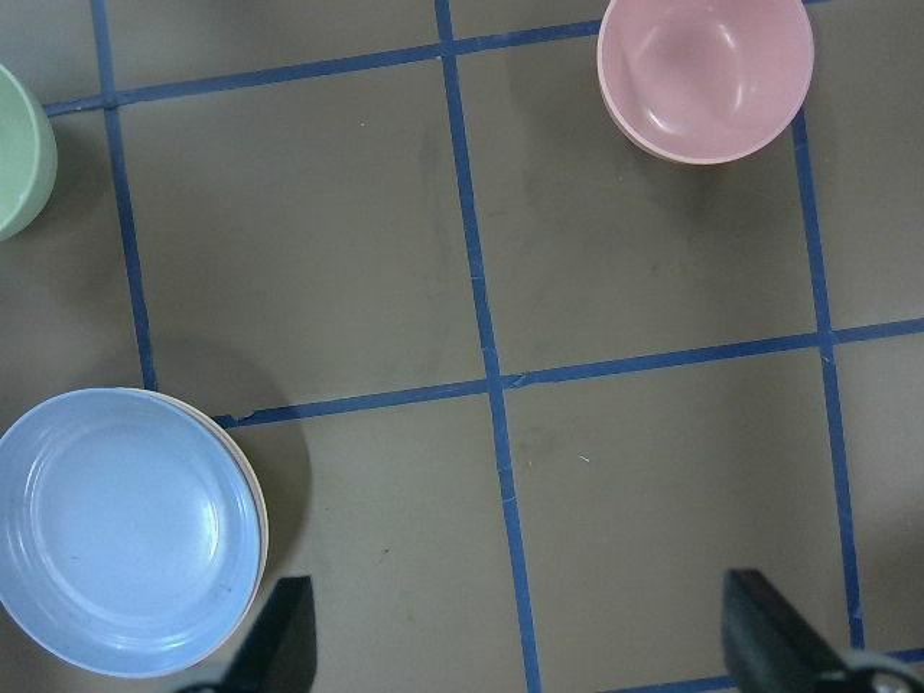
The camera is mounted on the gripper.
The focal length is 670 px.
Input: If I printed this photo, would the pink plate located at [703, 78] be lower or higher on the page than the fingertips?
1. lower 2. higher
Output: 2.
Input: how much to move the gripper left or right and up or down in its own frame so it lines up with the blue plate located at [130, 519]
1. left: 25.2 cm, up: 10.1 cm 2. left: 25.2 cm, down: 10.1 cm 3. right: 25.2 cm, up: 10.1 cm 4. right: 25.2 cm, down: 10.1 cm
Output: 2.
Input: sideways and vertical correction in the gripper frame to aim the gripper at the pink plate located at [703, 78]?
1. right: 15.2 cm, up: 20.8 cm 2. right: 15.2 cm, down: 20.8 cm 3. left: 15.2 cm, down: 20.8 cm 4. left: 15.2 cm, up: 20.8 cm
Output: 1.
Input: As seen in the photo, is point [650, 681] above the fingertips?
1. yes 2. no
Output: 2.
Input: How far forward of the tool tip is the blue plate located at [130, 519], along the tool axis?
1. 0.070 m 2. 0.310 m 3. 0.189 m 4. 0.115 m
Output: 2.
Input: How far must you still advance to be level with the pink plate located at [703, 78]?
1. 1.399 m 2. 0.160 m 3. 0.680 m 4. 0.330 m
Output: 4.
